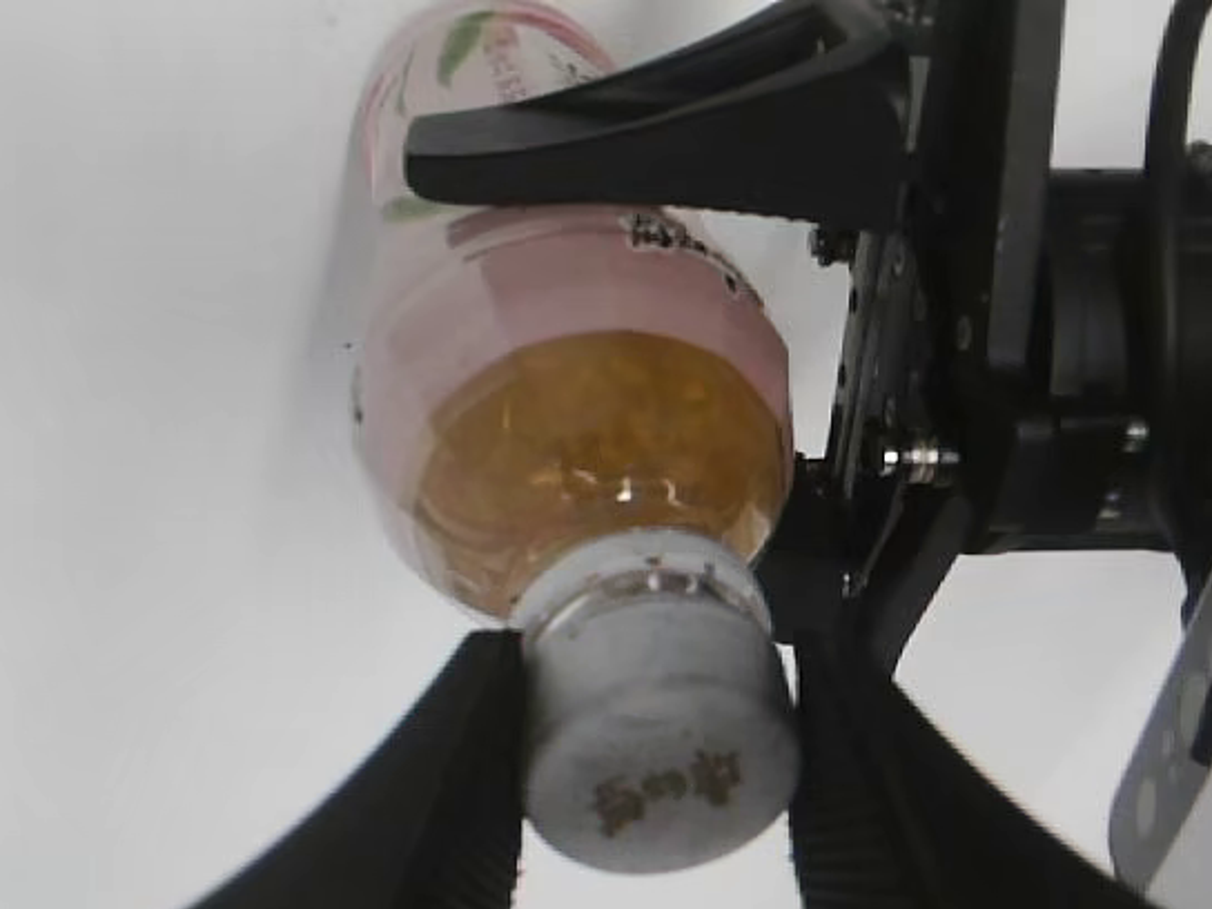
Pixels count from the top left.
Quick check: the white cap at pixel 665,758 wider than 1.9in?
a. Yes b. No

b

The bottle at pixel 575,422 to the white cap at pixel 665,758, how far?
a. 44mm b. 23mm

a

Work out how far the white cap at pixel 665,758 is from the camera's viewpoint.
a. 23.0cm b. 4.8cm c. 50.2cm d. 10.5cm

d

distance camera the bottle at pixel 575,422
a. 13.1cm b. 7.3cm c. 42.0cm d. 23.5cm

a

